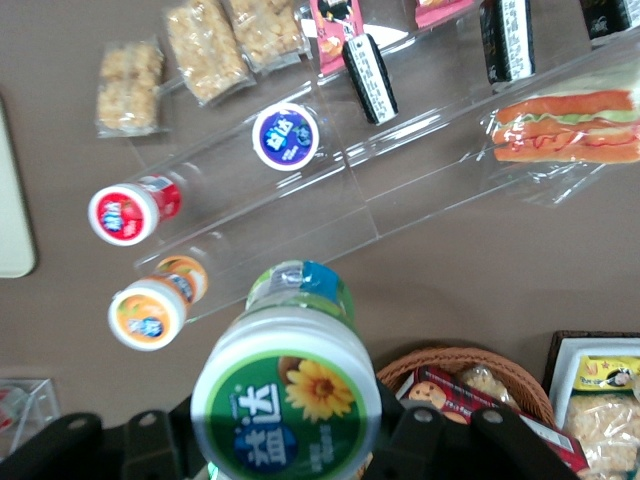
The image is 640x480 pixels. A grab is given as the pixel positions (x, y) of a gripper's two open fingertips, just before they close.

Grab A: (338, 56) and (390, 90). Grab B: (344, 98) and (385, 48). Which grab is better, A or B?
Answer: B

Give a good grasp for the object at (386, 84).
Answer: [[341, 94], [395, 72]]

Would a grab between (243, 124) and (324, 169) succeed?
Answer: Yes

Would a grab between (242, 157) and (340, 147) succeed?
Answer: Yes

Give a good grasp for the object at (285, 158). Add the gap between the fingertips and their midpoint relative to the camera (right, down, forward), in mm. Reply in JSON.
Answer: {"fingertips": [[275, 93], [302, 176]], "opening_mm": 76, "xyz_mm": [-31, -94, 345]}

